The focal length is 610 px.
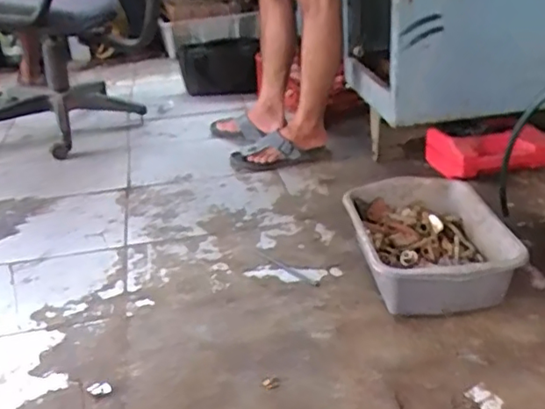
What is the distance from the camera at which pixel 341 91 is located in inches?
60.90

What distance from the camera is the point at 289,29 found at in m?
1.356

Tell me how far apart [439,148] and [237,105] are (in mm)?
574

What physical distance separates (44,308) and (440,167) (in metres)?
0.899

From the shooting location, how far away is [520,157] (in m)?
1.300

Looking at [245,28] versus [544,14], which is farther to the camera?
[245,28]

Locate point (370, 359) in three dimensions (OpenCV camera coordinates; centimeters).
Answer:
(15.5, 24.5, 96.3)

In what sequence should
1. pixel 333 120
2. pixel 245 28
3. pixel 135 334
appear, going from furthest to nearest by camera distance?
pixel 245 28 → pixel 333 120 → pixel 135 334

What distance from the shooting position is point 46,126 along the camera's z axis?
152.1 centimetres

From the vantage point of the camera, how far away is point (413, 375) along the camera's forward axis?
933mm

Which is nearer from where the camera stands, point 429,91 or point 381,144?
point 429,91

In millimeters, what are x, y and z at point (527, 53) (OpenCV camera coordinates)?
(490, -290, 1180)

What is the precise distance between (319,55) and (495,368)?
71.9 centimetres

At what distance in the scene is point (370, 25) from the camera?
1.367m

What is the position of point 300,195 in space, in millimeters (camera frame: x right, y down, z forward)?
(63, -21, 1376)

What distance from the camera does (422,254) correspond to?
1.053 metres

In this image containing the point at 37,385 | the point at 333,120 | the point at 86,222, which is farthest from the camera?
the point at 333,120

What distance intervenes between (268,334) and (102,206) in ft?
1.851

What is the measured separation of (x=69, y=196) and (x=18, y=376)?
1.736 feet

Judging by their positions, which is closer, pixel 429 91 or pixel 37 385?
pixel 37 385

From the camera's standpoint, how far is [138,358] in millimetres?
972

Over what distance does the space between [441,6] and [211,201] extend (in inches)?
24.64

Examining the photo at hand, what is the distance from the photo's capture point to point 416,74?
1172 mm
